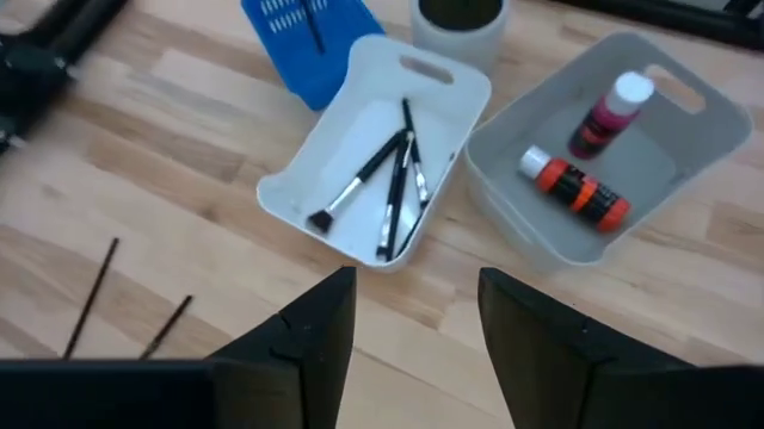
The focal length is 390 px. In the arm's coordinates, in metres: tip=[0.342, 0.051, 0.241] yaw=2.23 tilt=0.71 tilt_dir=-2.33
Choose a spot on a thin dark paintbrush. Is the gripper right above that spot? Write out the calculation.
Thin dark paintbrush: at (115, 242)
Spot straight below the gripper: (432, 332)
Error right in the image: about -0.331 m
Error up in the image: about 0.092 m
Image right, in the arm's axes = (cos(yaw), sin(yaw)) = (cos(2.23), sin(2.23)) = (-0.612, 0.790)
Image up, in the arm's axes = (-sin(yaw), cos(yaw)) = (-0.790, -0.612)
Move = error right * image right + error up * image up = -0.331 * (-0.612, 0.790) + 0.092 * (-0.790, -0.612) = (0.130, -0.318) m
Goal = tip + move = (0.342, 0.051) + (0.130, -0.318) = (0.472, -0.267) m
Length of the move = sqrt(0.130^2 + (-0.318)^2) = 0.344 m
Lined up (within 0.02 m)? 0.344 >= 0.02, so no
